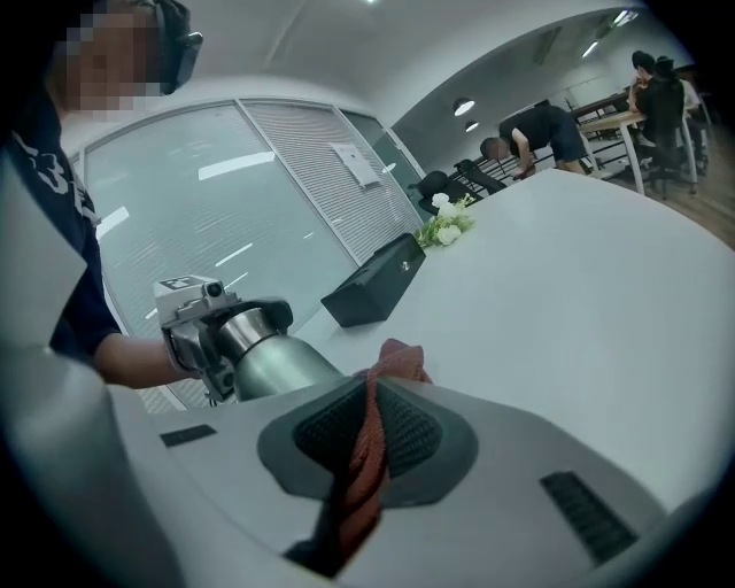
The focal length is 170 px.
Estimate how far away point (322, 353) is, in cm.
33.9
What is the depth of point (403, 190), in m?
1.812
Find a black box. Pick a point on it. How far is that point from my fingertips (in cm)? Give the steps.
Where the fingertips would meet: at (360, 374), depth ≈ 10.7 cm
Black box: at (365, 299), depth ≈ 28.7 cm
Forward = object depth − fingertip depth = 28.7 − 10.7 = 18.0 cm
Right of the fingertips ≈ -0.2 cm
Down from the fingertips ≈ -4.2 cm
Distance = √(forward² + right² + down²) = √(18.0² + (-0.2)² + (-4.2)²) = 18.5 cm
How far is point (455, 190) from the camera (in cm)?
107.7
